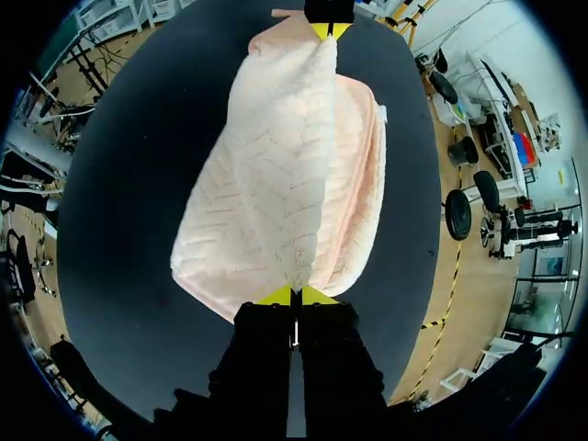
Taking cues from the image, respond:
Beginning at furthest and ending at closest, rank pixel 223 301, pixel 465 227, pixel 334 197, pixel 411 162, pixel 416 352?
pixel 416 352, pixel 465 227, pixel 411 162, pixel 334 197, pixel 223 301

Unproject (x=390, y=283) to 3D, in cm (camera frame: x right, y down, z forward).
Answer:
(13.0, 9.2, 24.3)

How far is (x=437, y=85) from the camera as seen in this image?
769 millimetres

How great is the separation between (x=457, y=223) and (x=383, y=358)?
2.968 feet

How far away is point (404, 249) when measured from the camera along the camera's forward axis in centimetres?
25.4

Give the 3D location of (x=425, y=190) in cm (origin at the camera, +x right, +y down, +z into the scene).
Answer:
(21.5, -4.7, 27.4)

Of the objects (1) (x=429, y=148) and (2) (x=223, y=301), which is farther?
(1) (x=429, y=148)

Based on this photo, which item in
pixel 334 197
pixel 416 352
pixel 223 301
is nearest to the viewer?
pixel 223 301

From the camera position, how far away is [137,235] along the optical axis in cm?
18.1

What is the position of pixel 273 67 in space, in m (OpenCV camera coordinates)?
(-0.032, -0.190, 0.187)

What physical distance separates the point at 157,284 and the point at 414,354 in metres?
1.666

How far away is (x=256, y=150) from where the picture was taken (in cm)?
17.4

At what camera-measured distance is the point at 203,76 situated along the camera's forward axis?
21.8 centimetres

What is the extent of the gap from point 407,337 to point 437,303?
1.304m

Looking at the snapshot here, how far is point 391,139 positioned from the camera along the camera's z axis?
26.9 centimetres

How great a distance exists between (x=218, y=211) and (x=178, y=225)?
6.8 cm

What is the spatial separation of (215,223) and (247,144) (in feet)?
0.274

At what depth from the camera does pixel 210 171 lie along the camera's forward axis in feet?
0.619

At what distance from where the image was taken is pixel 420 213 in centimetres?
26.6

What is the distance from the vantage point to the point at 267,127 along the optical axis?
0.576 feet

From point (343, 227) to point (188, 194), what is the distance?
0.615 feet

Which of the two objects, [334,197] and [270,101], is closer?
[270,101]

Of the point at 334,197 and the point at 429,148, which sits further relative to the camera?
the point at 429,148
